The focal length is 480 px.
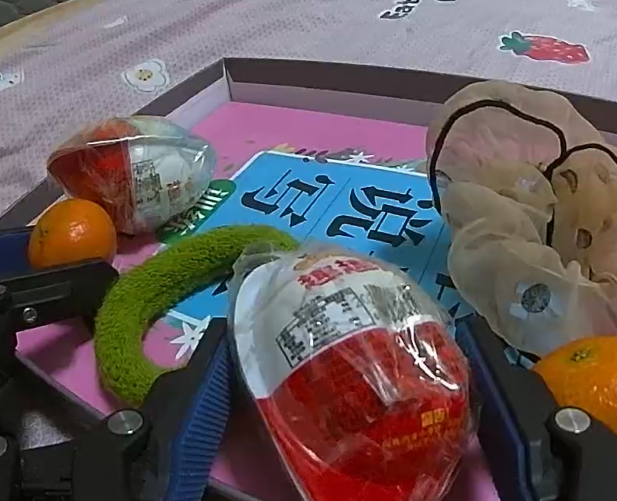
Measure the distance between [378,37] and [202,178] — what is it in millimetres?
235

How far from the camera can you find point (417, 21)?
0.38 m

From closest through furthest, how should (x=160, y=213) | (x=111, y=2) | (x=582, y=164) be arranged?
(x=582, y=164)
(x=160, y=213)
(x=111, y=2)

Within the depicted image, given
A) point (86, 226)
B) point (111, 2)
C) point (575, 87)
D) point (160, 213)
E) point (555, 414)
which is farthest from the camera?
point (111, 2)

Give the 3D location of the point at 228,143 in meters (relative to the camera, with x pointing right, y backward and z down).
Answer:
(-0.046, -0.268, -0.060)

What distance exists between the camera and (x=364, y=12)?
40.8cm

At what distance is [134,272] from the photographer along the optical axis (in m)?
0.17

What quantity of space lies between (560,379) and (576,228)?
5.5cm

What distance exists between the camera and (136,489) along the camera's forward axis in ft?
0.22

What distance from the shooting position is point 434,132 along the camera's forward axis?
0.482 ft

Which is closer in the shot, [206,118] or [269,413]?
[269,413]

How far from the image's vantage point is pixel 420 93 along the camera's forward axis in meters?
0.25

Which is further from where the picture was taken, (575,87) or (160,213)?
(575,87)

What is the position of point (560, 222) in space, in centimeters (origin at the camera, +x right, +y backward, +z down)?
(7.8, -13.4, -0.8)

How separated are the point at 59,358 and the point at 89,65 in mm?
317

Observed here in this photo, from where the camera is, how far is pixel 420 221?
19.4cm

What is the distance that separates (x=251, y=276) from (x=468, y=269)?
0.201 ft

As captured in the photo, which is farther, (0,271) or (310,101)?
(310,101)

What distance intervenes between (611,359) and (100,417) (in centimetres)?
12.8

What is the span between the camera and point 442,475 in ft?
0.29

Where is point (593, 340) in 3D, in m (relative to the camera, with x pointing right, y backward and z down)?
(0.073, -0.107, 0.025)

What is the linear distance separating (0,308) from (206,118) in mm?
207

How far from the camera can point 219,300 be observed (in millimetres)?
174
